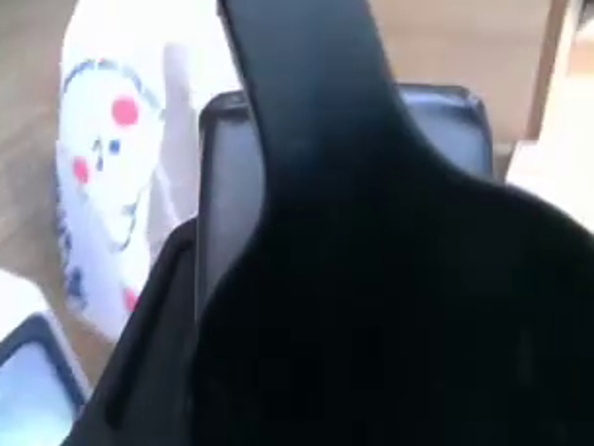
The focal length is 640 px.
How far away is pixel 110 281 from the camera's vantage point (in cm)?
38.9

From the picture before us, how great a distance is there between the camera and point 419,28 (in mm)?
764

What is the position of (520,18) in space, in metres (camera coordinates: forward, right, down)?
(0.724, 0.242, -0.221)

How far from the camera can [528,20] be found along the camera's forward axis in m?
0.723

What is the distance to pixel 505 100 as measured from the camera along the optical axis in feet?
2.517

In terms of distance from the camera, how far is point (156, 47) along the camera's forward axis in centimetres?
30.6

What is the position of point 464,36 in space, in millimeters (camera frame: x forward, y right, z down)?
(751, 188, -211)

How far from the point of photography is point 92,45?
12.59 inches

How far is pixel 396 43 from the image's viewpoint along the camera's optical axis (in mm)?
780

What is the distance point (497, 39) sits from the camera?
741 mm

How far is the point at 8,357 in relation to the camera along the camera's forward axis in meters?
0.281
